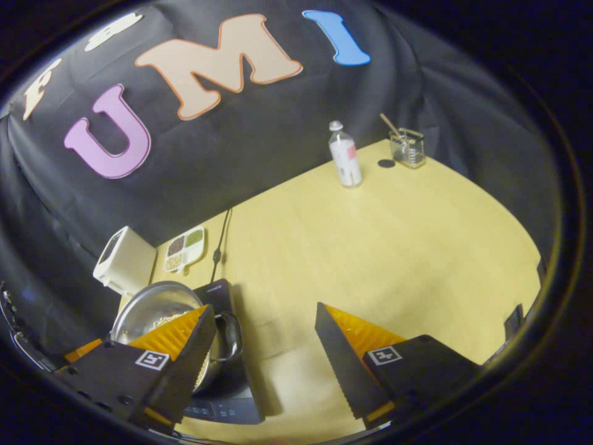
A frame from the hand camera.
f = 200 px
Give the 3D distance separating the point at (383, 340) and the point at (350, 235). No need to be exact.
about 334 mm
Let me check the distance from the point at (411, 241) to the point at (380, 339). No need to be exact.
about 316 mm
Are the camera and the point at (377, 296) separated by more than 380 mm? (Y/N)
N
is the point at (383, 340) nearer to camera compared to the point at (278, 97)
(Y/N)
Y
